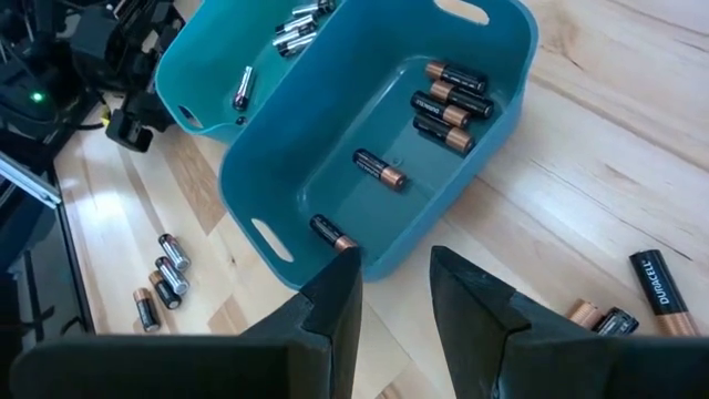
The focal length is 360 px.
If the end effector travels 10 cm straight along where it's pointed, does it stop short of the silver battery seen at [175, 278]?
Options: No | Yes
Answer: Yes
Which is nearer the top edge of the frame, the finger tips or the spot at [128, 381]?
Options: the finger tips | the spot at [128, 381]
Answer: the finger tips
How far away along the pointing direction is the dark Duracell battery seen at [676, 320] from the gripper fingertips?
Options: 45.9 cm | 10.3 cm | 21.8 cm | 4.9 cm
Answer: 4.9 cm
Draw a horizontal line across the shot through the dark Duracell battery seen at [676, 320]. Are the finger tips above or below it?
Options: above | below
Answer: above
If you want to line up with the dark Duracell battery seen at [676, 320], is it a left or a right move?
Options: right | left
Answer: right
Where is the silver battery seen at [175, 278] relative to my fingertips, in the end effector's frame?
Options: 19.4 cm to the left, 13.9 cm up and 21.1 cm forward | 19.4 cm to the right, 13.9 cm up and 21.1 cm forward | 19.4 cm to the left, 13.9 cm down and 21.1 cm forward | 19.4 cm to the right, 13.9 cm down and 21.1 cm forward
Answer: 19.4 cm to the left, 13.9 cm down and 21.1 cm forward
